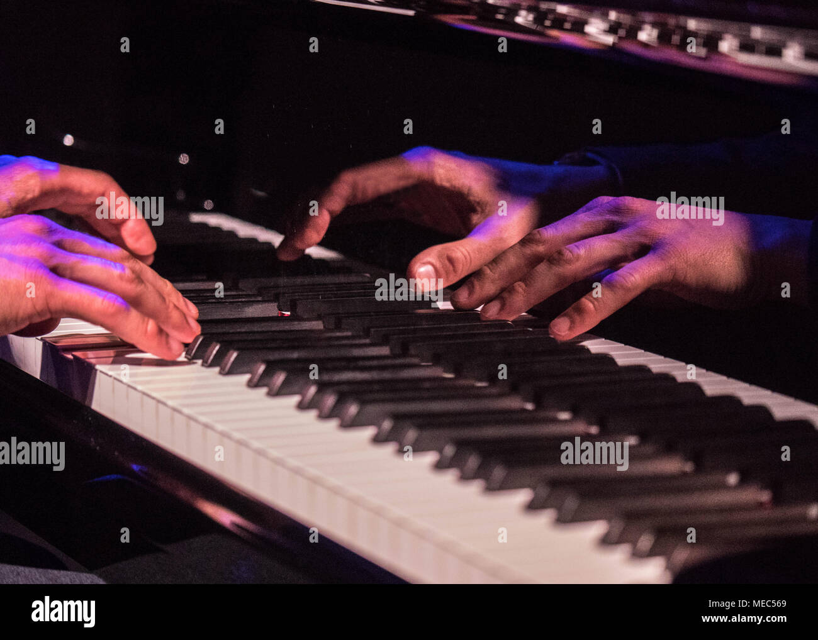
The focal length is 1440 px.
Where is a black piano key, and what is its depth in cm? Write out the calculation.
Location: (584, 471)
Edges: (486, 481), (689, 462)
Size in the image = √((689 − 486)² + (481 − 462)²) = 204 px
Actual size ≈ 8.5 cm
Distance = focal length × actual size / size in the image = 1440 × 8.5 / 204 = 60.0 cm
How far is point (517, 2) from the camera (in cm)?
79.1
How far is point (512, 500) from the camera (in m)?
0.591
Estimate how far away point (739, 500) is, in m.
0.589
